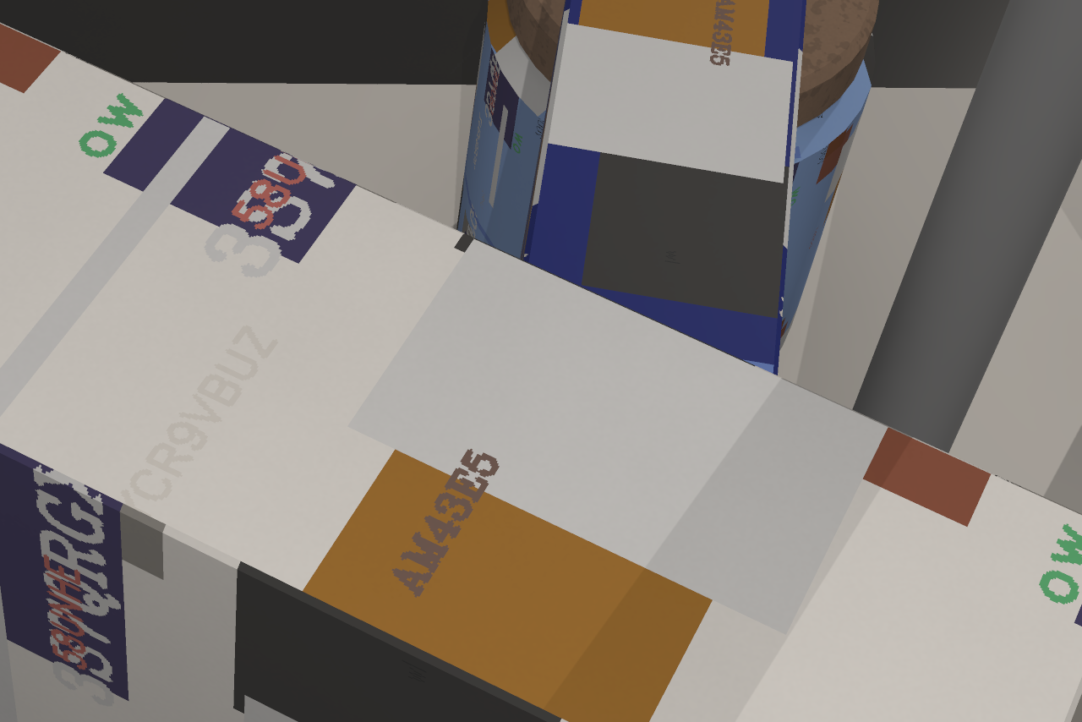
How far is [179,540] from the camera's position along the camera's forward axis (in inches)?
11.21

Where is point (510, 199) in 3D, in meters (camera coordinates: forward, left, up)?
(0.508, 0.007, 0.035)

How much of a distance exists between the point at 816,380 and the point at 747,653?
28.4 centimetres

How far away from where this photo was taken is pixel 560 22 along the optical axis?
471 millimetres

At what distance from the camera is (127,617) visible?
1.005ft

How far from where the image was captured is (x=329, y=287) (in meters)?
0.309

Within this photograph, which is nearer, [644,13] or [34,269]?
[34,269]

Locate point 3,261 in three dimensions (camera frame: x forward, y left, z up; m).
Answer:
(0.305, 0.069, 0.013)

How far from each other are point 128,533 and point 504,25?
22.6 cm

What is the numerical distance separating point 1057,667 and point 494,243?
254 millimetres

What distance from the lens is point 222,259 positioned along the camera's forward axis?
0.310 metres

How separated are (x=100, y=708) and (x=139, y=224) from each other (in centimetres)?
6.9

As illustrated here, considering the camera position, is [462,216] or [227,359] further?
[462,216]

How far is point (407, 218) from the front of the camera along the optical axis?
31.7 cm

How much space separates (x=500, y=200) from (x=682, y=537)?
0.228 m

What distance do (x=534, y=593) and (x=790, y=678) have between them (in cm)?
3.2

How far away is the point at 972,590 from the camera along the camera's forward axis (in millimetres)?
293

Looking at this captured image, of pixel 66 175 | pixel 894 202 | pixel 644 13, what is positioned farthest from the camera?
pixel 894 202

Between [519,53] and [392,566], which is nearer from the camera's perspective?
[392,566]

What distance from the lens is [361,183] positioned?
583mm

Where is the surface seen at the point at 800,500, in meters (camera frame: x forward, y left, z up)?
(0.298, -0.032, -0.017)

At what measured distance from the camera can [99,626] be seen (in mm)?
312

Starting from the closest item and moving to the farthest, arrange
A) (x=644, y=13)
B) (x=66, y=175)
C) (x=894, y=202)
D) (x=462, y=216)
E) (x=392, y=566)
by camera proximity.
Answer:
(x=392, y=566)
(x=66, y=175)
(x=644, y=13)
(x=462, y=216)
(x=894, y=202)
